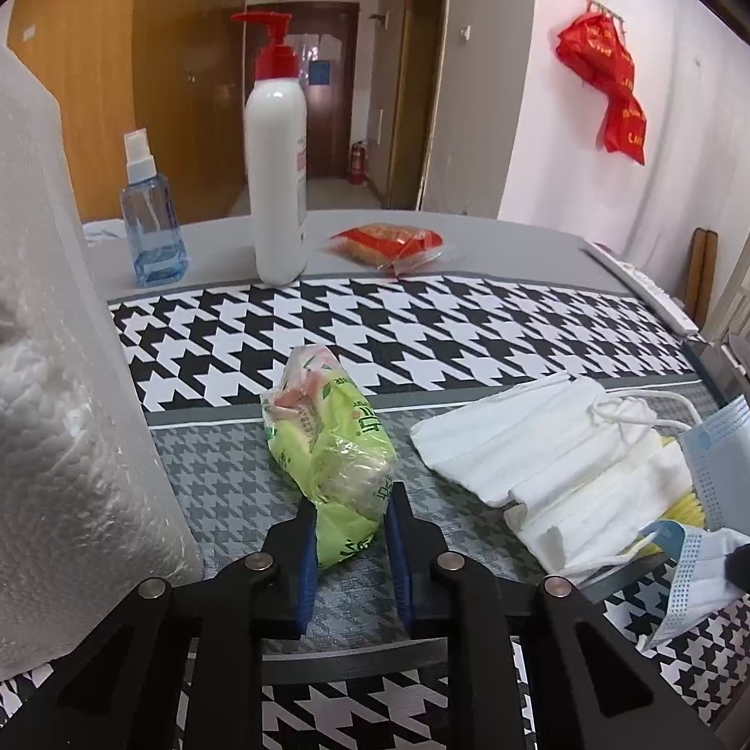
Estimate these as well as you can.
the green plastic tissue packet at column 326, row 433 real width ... 37 millimeters
